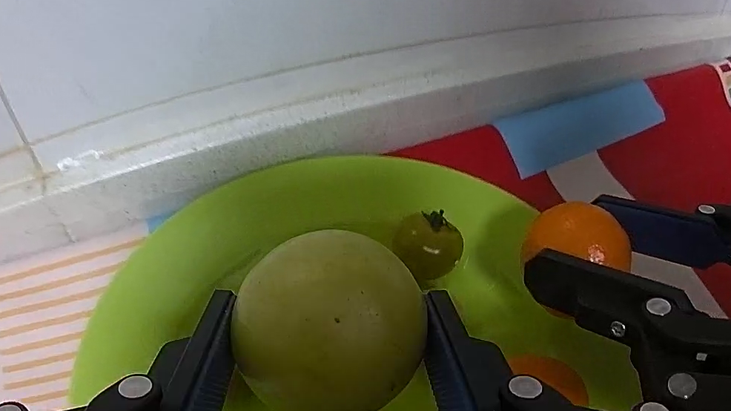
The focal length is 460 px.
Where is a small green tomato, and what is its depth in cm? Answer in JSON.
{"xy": [426, 243], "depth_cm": 17.6}
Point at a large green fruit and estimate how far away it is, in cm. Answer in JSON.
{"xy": [328, 334], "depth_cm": 8.7}
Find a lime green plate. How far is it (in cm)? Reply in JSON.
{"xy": [185, 243], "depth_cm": 18.6}
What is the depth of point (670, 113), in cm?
27.0
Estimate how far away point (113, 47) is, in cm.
16.2
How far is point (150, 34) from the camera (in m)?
0.17
